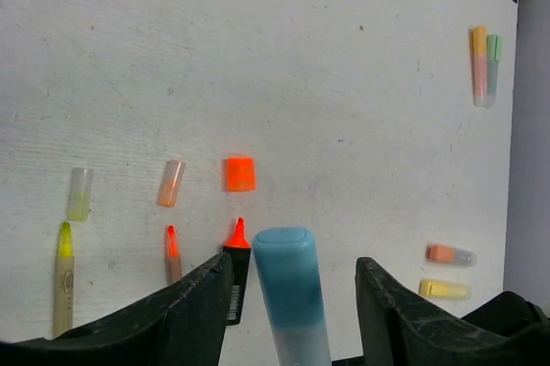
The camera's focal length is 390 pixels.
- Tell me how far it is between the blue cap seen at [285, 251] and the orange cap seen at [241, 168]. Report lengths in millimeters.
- ~226 millimeters
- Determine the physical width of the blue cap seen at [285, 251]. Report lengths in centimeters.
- ~2.2 centimeters
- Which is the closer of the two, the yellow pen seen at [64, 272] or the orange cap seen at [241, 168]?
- the yellow pen
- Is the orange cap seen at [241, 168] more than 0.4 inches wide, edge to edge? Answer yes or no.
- yes
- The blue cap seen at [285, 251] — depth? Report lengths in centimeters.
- ~14.4 centimeters
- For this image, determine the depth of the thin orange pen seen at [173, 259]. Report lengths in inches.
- ~12.8 inches
